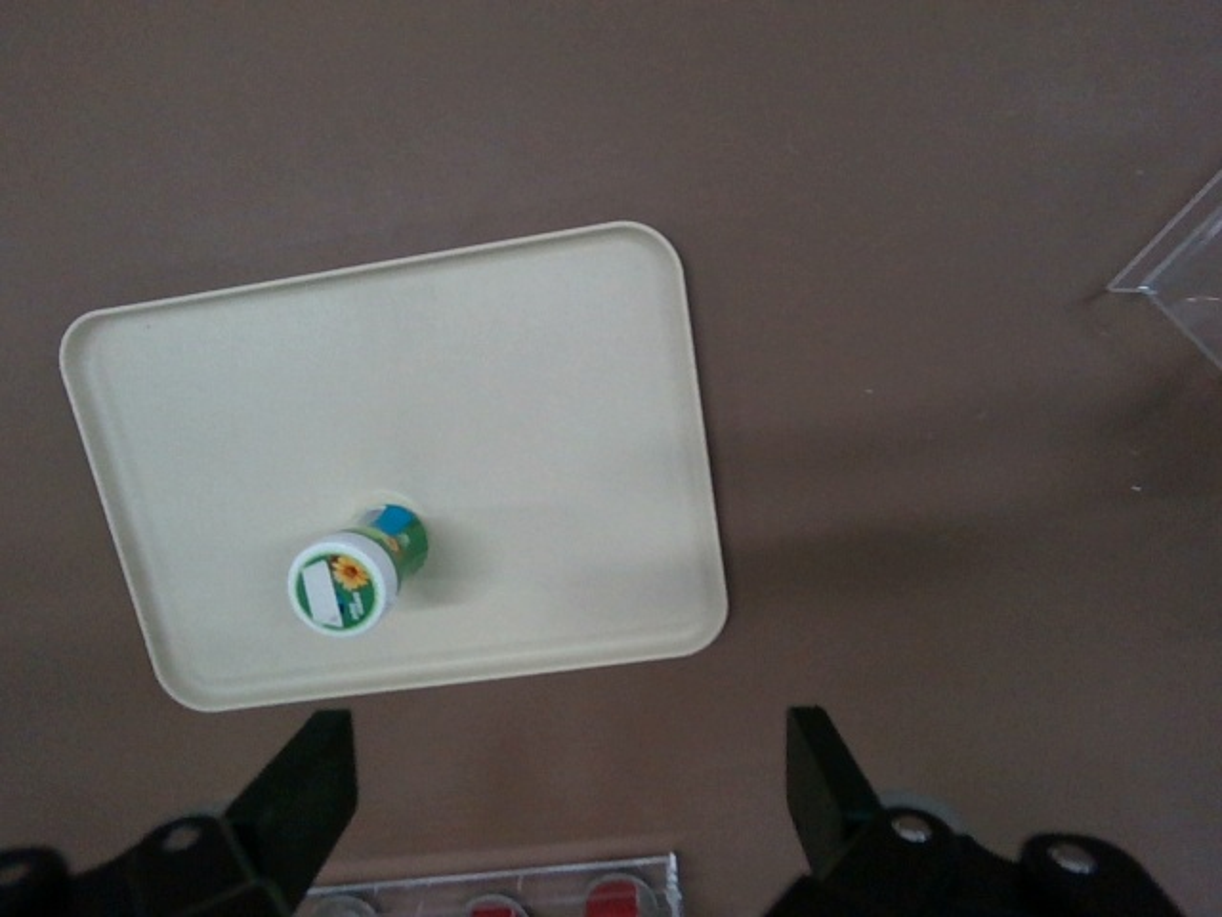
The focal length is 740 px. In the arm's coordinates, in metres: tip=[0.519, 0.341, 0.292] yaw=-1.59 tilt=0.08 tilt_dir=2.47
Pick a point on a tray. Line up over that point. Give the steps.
Tray: at (497, 383)
Spot straight below the gripper: (631, 450)
Offset right in the picture: about -0.080 m
Offset up in the picture: about 0.043 m
Picture right, in the arm's axes = (cos(yaw), sin(yaw)) = (cos(-1.59), sin(-1.59)) = (-0.019, -1.000)
Picture up, in the arm's axes = (-sin(yaw), cos(yaw)) = (1.000, -0.019)
Move = offset right * picture right + offset up * picture up = -0.080 * (-0.019, -1.000) + 0.043 * (1.000, -0.019) = (0.045, 0.079) m
New position = tip + move = (0.519, 0.341) + (0.045, 0.079) = (0.564, 0.420) m
Length of the move = sqrt(0.045^2 + 0.079^2) = 0.091 m
Already lined up (within 0.02 m)? 0.091 >= 0.02, so no
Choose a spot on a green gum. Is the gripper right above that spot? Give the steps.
Green gum: at (354, 572)
Spot straight below the gripper: (631, 450)
Offset right in the picture: about -0.143 m
Offset up in the picture: about -0.047 m
Picture right, in the arm's axes = (cos(yaw), sin(yaw)) = (cos(-1.59), sin(-1.59)) = (-0.019, -1.000)
Picture up, in the arm's axes = (-sin(yaw), cos(yaw)) = (1.000, -0.019)
Move = offset right * picture right + offset up * picture up = -0.143 * (-0.019, -1.000) + (-0.047) * (1.000, -0.019) = (-0.044, 0.144) m
New position = tip + move = (0.519, 0.341) + (-0.044, 0.144) = (0.475, 0.485) m
Length of the move = sqrt((-0.044)^2 + 0.144^2) = 0.151 m
Lined up (within 0.02 m)? 0.151 >= 0.02, so no
